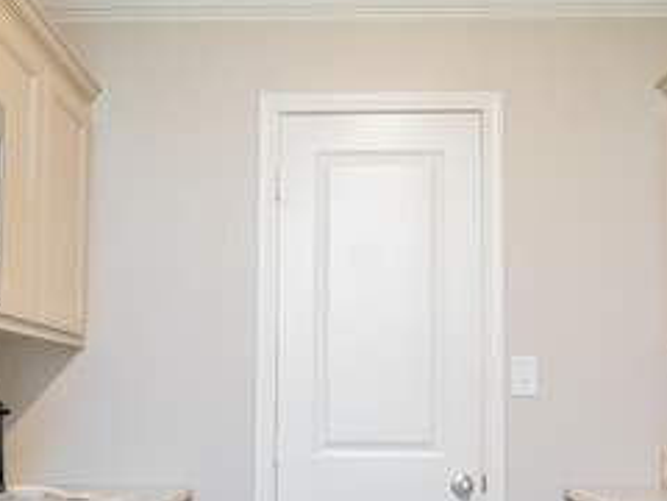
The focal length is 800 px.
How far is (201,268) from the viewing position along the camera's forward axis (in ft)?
8.10

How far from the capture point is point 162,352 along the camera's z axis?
2419 mm

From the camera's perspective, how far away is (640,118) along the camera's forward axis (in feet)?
8.28

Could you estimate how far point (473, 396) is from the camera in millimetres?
2356

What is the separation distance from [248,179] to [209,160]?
136 mm

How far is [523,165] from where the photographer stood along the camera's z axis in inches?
98.3

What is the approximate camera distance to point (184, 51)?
2600 mm

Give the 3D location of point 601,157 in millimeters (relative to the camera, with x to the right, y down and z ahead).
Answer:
(816, -267, 2505)

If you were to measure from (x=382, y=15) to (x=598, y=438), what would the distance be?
1.44 meters

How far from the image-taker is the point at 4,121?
1820mm

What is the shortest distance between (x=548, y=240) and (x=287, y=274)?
80 centimetres

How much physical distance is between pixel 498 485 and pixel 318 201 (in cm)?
101

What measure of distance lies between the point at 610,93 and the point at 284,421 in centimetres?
141

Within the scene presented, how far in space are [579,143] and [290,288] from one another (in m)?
0.98

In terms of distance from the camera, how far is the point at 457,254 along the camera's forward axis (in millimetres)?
2447

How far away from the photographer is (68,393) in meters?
2.40

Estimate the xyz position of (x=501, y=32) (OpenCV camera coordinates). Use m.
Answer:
(0.51, -0.65, 2.58)

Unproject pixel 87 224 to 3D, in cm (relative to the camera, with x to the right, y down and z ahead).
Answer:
(-75, -7, 247)
